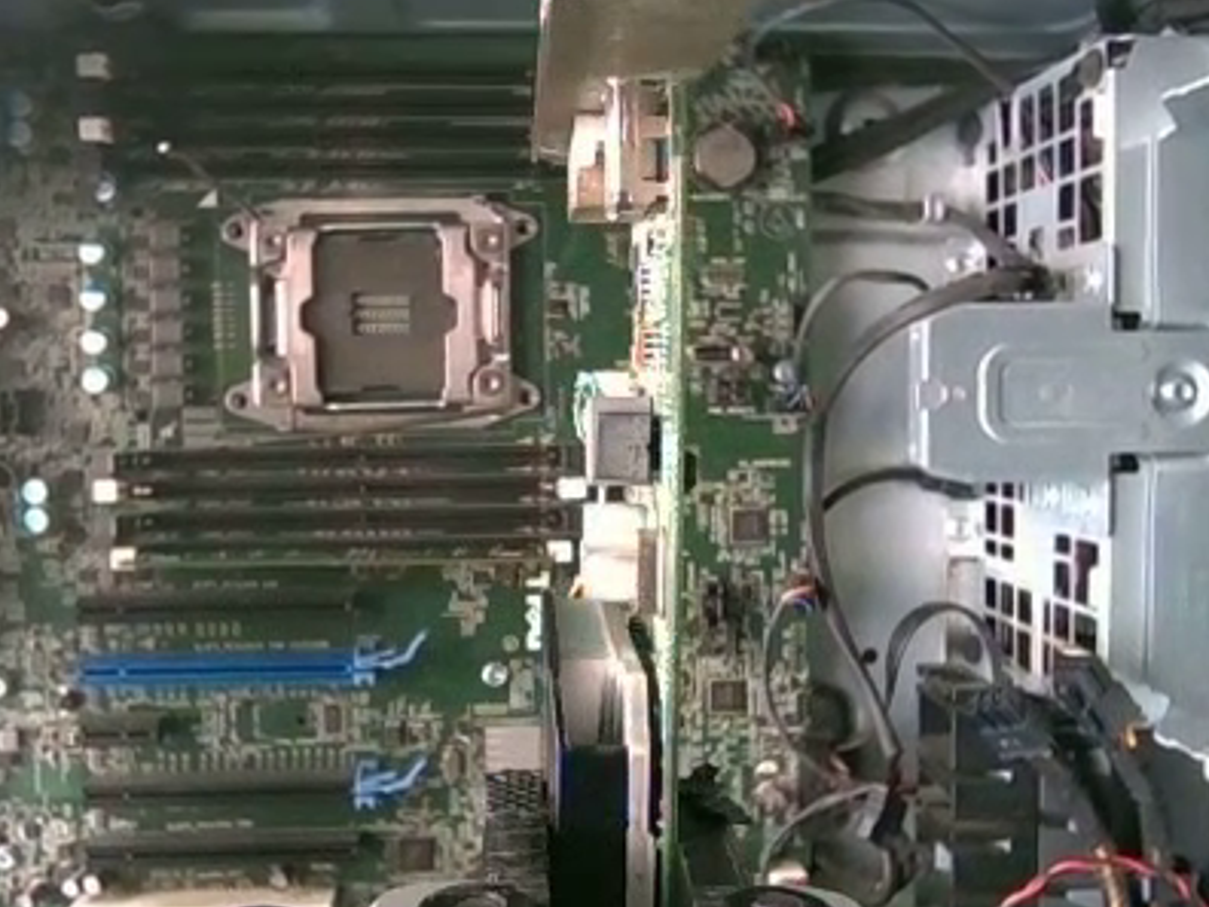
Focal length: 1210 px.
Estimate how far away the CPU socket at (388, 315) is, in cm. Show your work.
Real size ≈ 8.4 cm
Edge pixels: (253, 318), (509, 313)
Size in the image = √((509 − 253)² + (318 − 313)²) = 256 px
Depth = focal length × real size / size in the image = 1210 × 8.4 / 256 = 39.7 cm
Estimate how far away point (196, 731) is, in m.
0.401
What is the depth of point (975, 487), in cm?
41.7
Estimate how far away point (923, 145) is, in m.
0.422
